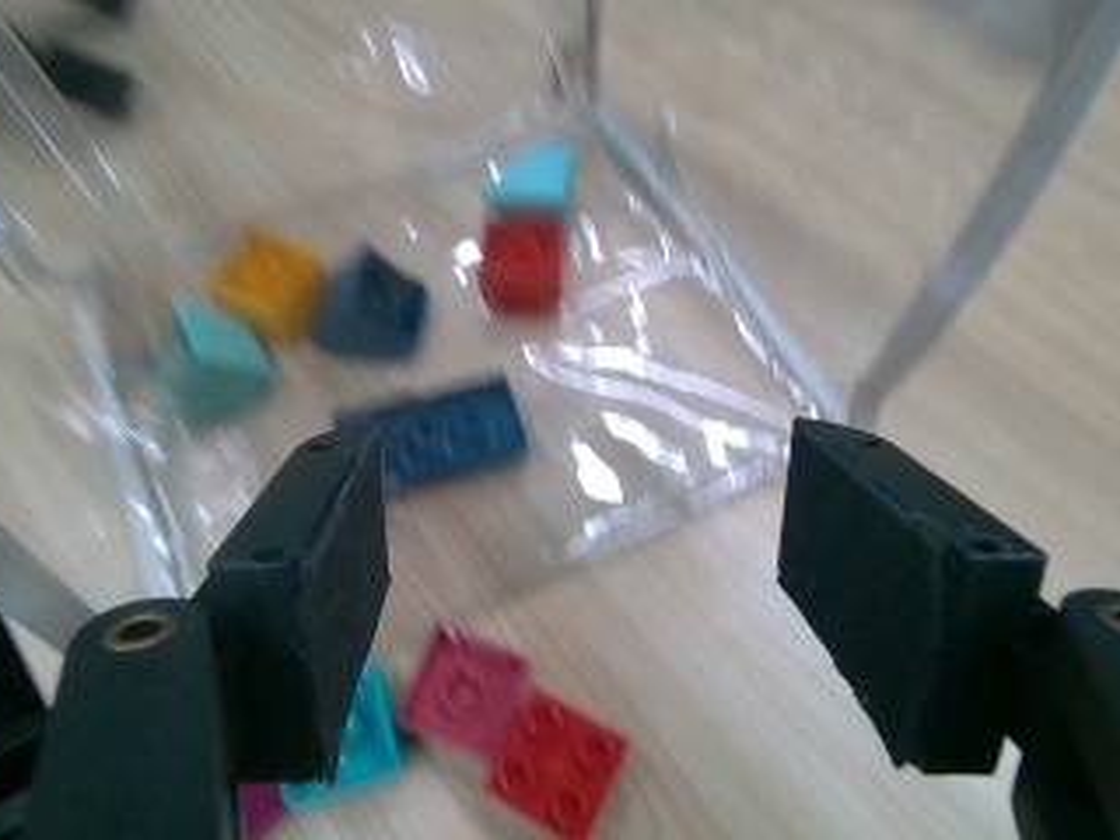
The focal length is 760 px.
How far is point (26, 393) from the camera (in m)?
0.288
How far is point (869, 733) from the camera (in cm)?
22.8
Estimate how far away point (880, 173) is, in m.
0.340
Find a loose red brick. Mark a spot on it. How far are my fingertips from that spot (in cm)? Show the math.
Where the fingertips would meet: pixel (580, 464), depth ≈ 11.2 cm
Loose red brick: pixel (561, 764), depth ≈ 21.0 cm
Forward = object depth - fingertip depth = 21.0 - 11.2 = 9.8 cm
Right of the fingertips ≈ 0.3 cm
Down from the fingertips ≈ 8.9 cm
Distance = sqrt(forward^2 + right^2 + down^2) = sqrt(9.8^2 + 0.3^2 + 8.9^2) = 13.2 cm
